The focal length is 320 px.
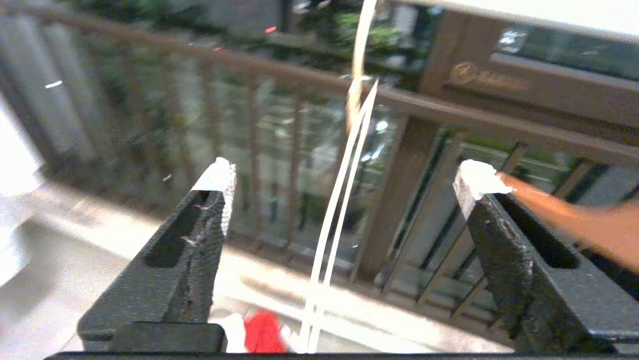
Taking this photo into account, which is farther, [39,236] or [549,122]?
[39,236]

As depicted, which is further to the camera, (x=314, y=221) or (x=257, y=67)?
(x=314, y=221)

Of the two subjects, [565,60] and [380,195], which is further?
[380,195]

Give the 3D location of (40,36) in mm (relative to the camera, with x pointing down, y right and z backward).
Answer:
(-457, -887, -1019)

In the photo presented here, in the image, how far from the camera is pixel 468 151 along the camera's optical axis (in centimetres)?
78.7

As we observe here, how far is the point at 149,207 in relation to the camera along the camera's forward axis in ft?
4.668

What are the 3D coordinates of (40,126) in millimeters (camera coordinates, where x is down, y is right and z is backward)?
(-228, -1168, -1341)

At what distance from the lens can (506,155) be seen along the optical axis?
2.493 feet

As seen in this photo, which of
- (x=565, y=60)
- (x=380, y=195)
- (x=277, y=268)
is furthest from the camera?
(x=277, y=268)

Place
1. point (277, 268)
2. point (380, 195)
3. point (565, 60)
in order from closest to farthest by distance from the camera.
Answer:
1. point (565, 60)
2. point (380, 195)
3. point (277, 268)

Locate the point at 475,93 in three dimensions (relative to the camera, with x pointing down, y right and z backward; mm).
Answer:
(-197, 348, -727)

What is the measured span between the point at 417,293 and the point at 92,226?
4.761ft

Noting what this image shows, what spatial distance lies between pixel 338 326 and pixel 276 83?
93.0cm

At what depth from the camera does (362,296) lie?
1.241m

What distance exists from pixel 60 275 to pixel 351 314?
131.5 cm

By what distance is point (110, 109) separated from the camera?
1.125 metres

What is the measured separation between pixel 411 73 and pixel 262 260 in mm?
921

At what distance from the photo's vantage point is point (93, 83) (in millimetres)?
1070

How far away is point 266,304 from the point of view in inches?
54.62

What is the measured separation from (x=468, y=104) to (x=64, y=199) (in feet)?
6.016

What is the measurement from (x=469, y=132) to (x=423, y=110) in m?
0.123

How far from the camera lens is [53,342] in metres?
1.243

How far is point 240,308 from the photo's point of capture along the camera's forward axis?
4.673 feet
